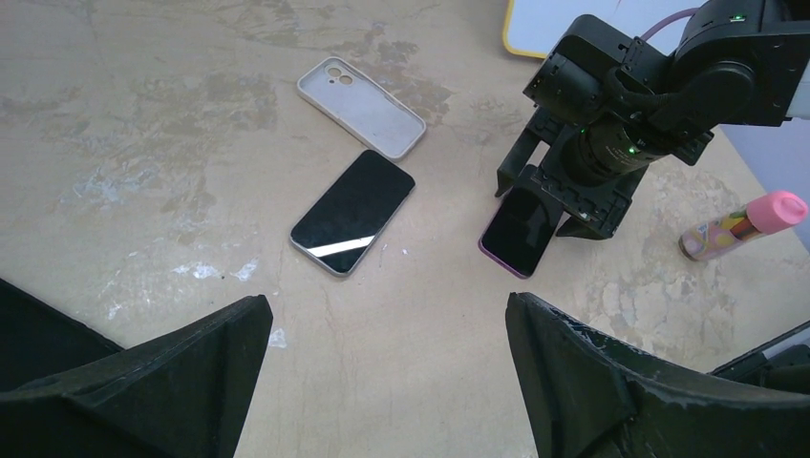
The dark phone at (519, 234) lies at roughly four hundred seventy-one millimetres from the camera.
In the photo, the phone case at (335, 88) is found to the left of the gripper.
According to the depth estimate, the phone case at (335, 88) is four hundred ninety-three millimetres from the camera.
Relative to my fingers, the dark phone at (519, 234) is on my right.
